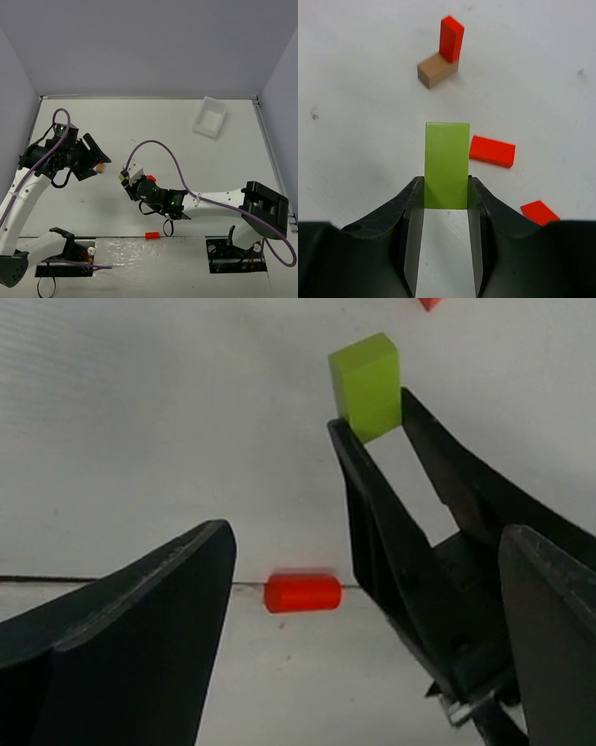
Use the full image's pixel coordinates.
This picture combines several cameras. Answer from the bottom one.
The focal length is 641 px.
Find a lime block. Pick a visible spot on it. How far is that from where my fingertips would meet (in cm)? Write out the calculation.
Where the fingertips would meet: at (367, 534), depth ≈ 14.9 cm
Lime block: at (367, 383), depth ≈ 24.9 cm
Ahead = object depth − fingertip depth = 24.9 − 14.9 = 10.0 cm
Right of the fingertips ≈ -0.4 cm
Down from the fingertips ≈ -4.7 cm
Distance = √(ahead² + right² + down²) = √(10.0² + (-0.4)² + (-4.7)²) = 11.1 cm
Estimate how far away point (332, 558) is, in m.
0.465
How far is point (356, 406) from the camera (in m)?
0.256
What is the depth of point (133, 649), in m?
0.093
